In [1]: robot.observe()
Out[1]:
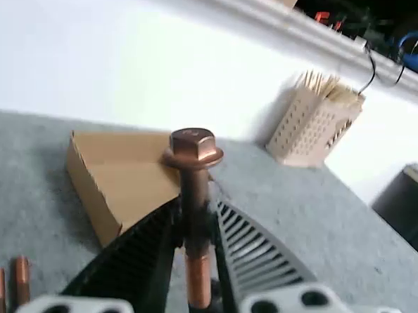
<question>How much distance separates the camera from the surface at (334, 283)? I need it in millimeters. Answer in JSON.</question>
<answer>{"answer_mm": 430}</answer>
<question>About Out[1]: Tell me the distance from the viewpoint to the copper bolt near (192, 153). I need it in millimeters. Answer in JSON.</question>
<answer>{"answer_mm": 108}</answer>
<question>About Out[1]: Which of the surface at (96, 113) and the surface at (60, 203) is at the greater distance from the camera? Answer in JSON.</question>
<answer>{"answer": "surface at (96, 113)"}</answer>
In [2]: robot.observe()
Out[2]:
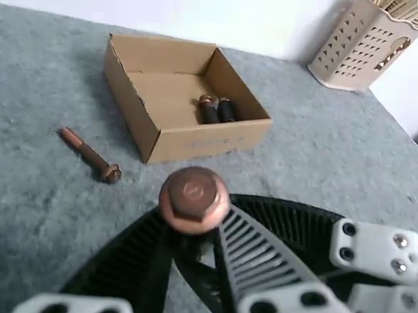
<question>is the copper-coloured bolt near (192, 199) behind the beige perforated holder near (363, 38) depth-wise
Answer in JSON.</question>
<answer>{"answer": false}</answer>
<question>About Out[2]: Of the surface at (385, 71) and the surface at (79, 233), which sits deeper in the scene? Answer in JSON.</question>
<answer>{"answer": "surface at (385, 71)"}</answer>
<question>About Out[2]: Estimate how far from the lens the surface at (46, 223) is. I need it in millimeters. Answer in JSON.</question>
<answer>{"answer_mm": 253}</answer>
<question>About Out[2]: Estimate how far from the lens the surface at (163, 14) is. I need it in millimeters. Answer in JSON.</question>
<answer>{"answer_mm": 511}</answer>
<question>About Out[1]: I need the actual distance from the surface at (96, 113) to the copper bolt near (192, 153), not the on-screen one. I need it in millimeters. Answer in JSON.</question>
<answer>{"answer_mm": 428}</answer>
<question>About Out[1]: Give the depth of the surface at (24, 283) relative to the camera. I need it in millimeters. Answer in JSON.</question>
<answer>{"answer_mm": 248}</answer>
